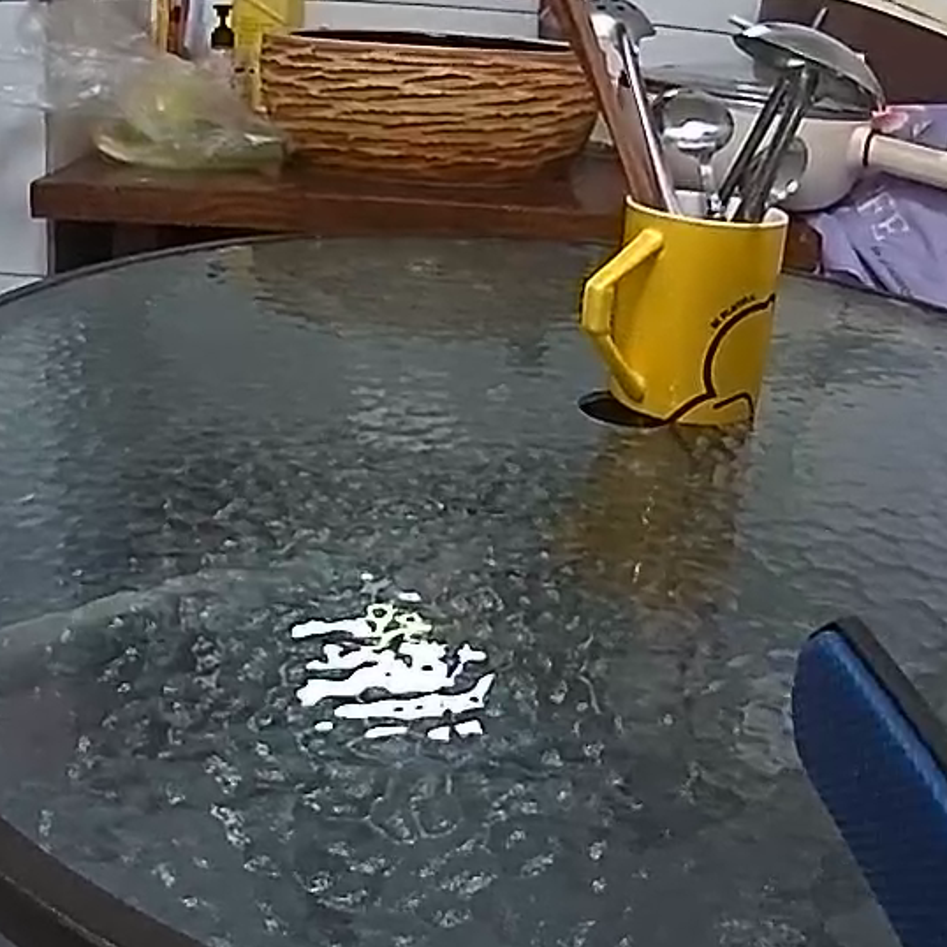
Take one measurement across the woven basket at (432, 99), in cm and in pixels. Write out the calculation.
Real size ≈ 14.6 cm
Opposite edges: (422, 182), (427, 36)
Size in the image = √((427 − 422)² + (182 − 36)²) = 146 px
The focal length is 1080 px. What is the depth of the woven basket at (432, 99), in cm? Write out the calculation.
Depth = focal length × real size / size in the image = 1080 × 14.6 / 146 = 108.0 cm
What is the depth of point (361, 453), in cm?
47.6
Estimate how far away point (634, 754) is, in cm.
28.5
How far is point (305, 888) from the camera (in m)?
0.233
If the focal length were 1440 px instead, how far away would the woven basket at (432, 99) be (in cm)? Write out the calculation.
Depth = focal length × real size / size in the image = 1440 × 14.6 / 146 = 144.0 cm
